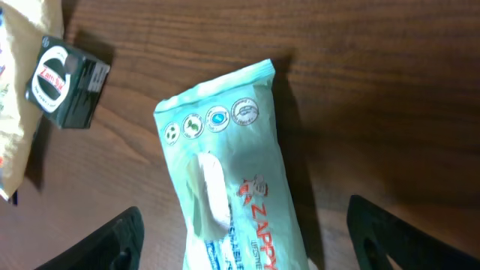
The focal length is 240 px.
I need to move sideways to line up with the dark green Zam-Buk box at 65,82, and the move is 14 centimetres to the left.
I need to move sideways to line up with the pale green plastic pack at 215,120, and the move is 1 centimetre to the left.
The fingertips would draw even with the dark green Zam-Buk box at 65,82 after a forward move of 12 centimetres.
The gripper's vertical error to the pale green plastic pack at 215,120, expressed in its own frame, is 3 centimetres up.
To be level with the pale green plastic pack at 215,120, the gripper must still advance 4 centimetres.
